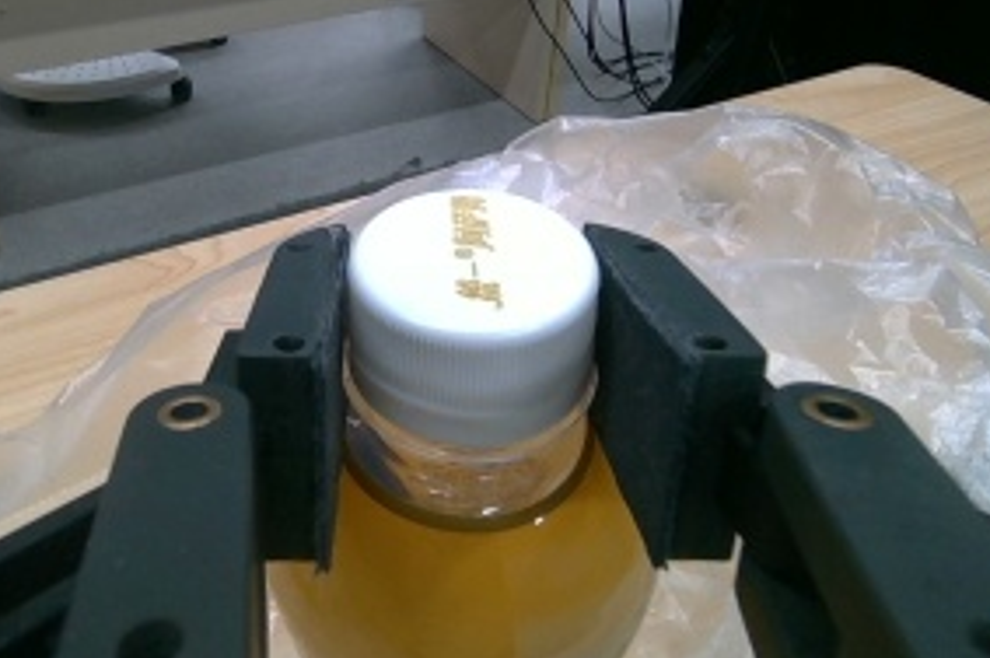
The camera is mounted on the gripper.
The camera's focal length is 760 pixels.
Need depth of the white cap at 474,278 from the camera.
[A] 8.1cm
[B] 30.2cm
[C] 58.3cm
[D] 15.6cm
A
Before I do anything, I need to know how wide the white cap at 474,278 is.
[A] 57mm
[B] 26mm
B
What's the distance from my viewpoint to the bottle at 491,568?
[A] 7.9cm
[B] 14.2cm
A
